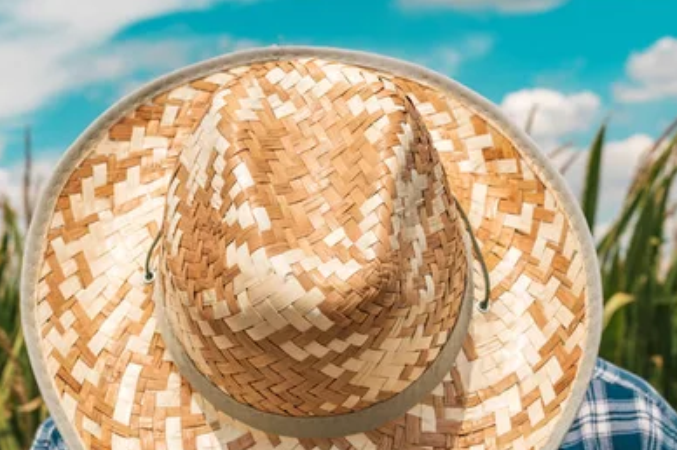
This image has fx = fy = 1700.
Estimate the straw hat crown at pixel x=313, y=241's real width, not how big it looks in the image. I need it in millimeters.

159

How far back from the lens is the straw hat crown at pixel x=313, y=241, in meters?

0.878

